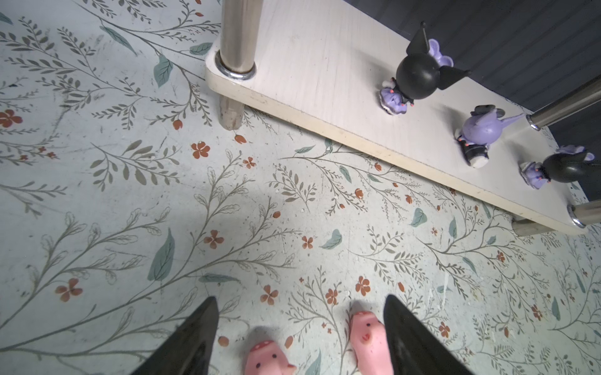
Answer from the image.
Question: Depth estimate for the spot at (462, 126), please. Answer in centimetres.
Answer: Approximately 26.0 cm.

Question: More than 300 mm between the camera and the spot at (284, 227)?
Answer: No

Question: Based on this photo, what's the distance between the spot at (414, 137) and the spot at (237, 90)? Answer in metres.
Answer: 0.174 m

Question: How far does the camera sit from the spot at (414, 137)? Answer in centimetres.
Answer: 21.5 cm, roughly.

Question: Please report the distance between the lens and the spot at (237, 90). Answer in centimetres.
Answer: It's about 16.2 cm away.

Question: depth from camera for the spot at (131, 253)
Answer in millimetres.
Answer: 151 mm from the camera.

